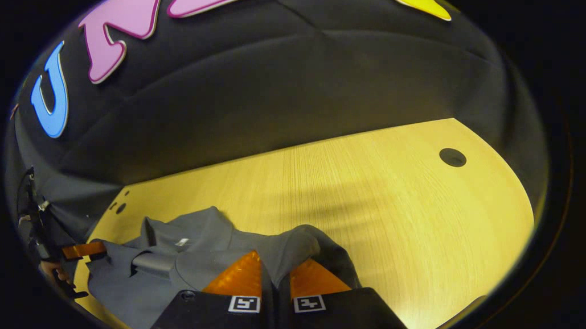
Relative to the camera, the spot at pixel (134,229) sits at a depth of 10.8 inches.
Measured in 3D, the distance from the spot at pixel (376,84) to the spot at pixel (317,127) is 5.5 inches.
In camera coordinates, the spot at pixel (291,193) has a depth of 10.4 inches.
